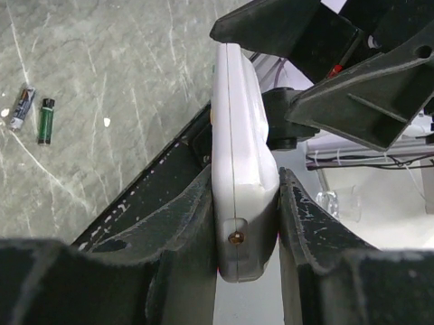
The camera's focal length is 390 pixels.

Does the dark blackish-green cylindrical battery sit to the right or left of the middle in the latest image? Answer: left
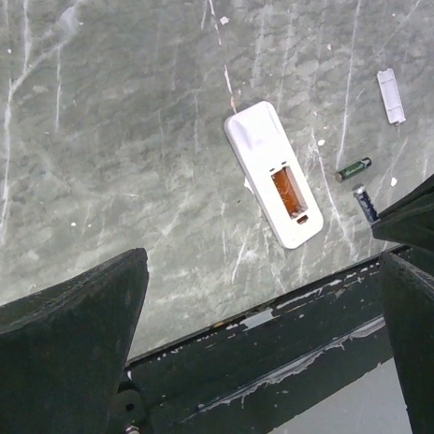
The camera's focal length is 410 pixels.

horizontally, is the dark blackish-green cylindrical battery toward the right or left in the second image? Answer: right
